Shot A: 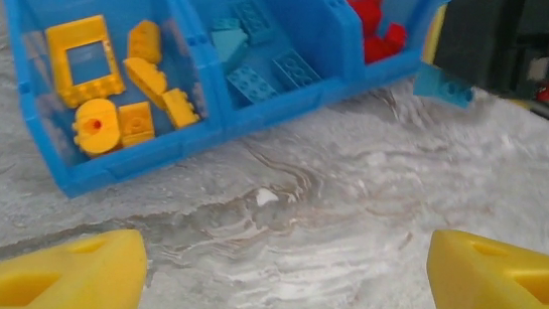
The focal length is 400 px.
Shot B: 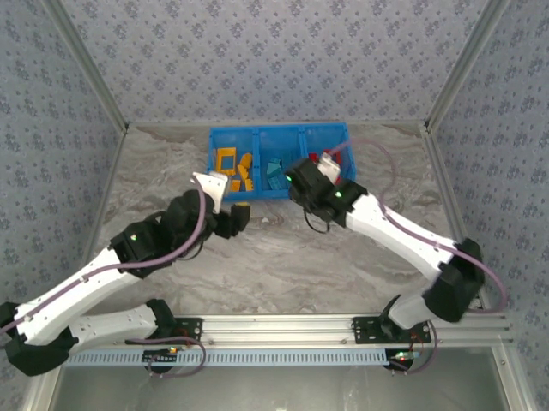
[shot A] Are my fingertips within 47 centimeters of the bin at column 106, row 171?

Yes

